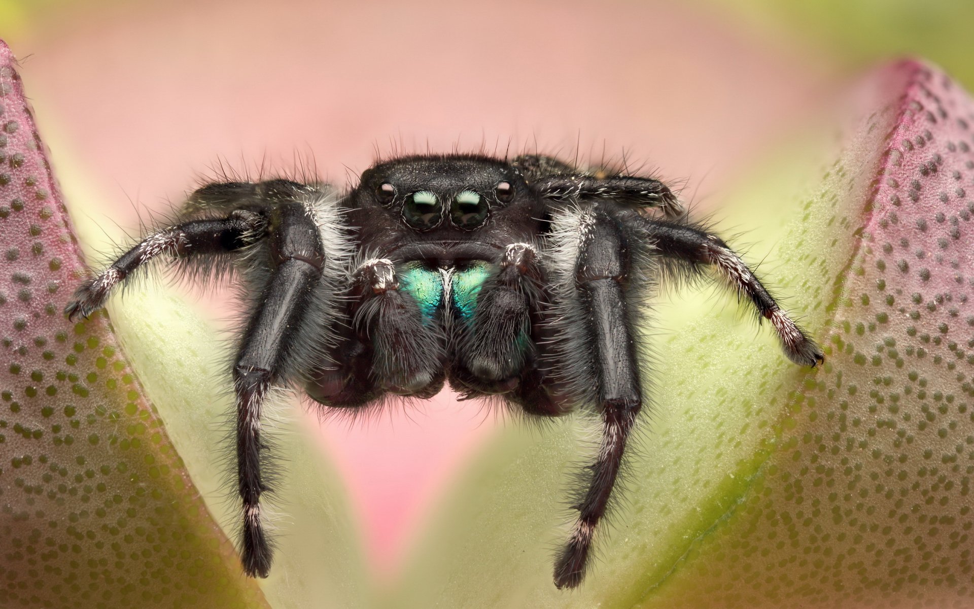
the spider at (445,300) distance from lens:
3 centimeters
